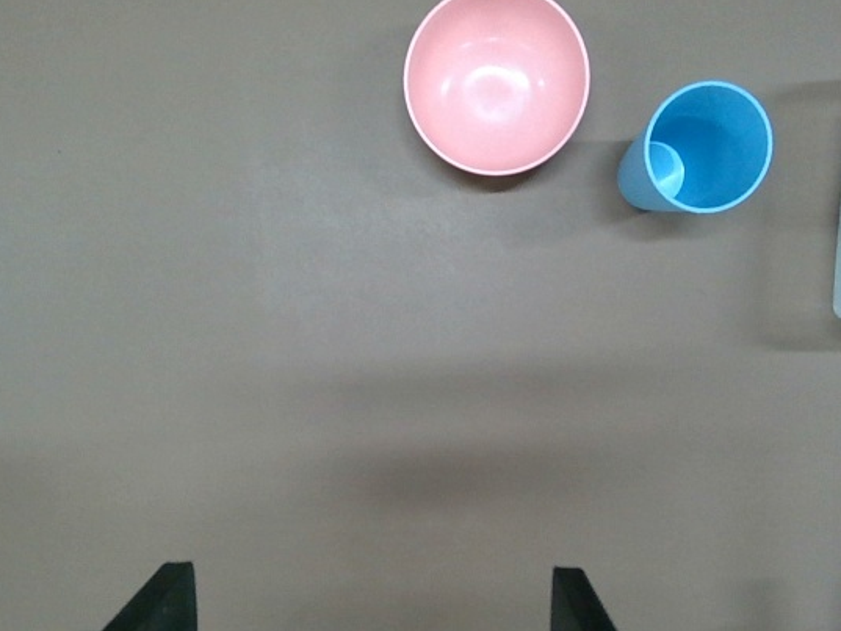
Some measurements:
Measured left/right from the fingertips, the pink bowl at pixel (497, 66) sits 8 cm right.
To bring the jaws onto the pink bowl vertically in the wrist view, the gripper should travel 25 cm up.
